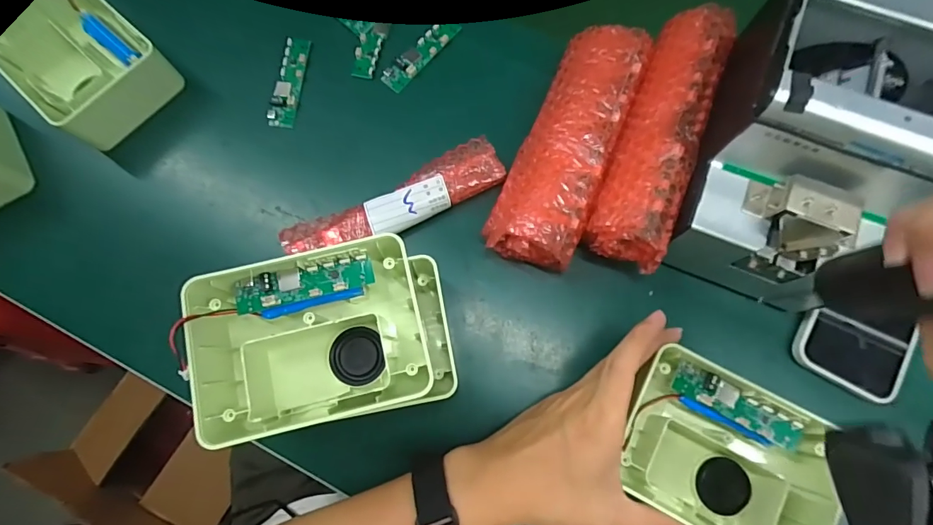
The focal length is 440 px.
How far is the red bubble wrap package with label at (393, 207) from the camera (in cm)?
37.8
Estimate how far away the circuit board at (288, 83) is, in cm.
41.6
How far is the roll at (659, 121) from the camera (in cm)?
34.3
